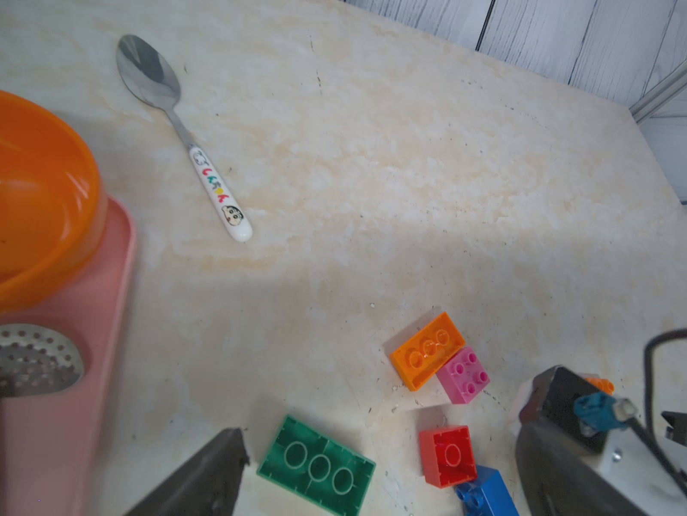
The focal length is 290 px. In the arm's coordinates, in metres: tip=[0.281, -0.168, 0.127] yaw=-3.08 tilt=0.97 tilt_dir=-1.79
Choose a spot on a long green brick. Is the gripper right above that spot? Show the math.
Long green brick: pixel (315, 465)
Spot straight below the gripper: (312, 429)
Offset right in the picture ~ 0.004 m
Offset up in the picture ~ -0.018 m
Picture right, in the arm's axes = (cos(yaw), sin(yaw)) = (cos(-3.08), sin(-3.08)) = (-0.998, -0.062)
Picture up, in the arm's axes = (-sin(yaw), cos(yaw)) = (0.062, -0.998)
Move = offset right * picture right + offset up * picture up = 0.004 * (-0.998, -0.062) + (-0.018) * (0.062, -0.998) = (-0.005, 0.018) m
New position = tip + move = (0.281, -0.168) + (-0.005, 0.018) = (0.276, -0.150) m
Distance to move = sqrt((-0.005)**2 + 0.018**2) = 0.019 m
Lined up (within 0.02 m)? 0.019 < 0.02, so yes
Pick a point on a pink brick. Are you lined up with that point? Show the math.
Pink brick: pixel (462, 375)
Spot straight below the gripper: (312, 429)
Offset right in the picture ~ 0.115 m
Offset up in the picture ~ 0.036 m
Picture right, in the arm's axes = (cos(yaw), sin(yaw)) = (cos(-3.08), sin(-3.08)) = (-0.998, -0.062)
Picture up, in the arm's axes = (-sin(yaw), cos(yaw)) = (0.062, -0.998)
Move = offset right * picture right + offset up * picture up = 0.115 * (-0.998, -0.062) + 0.036 * (0.062, -0.998) = (-0.113, -0.043) m
New position = tip + move = (0.281, -0.168) + (-0.113, -0.043) = (0.168, -0.211) m
Distance to move = sqrt((-0.113)**2 + (-0.043)**2) = 0.121 m
Lined up (within 0.02 m)? 0.121 >= 0.02, so no
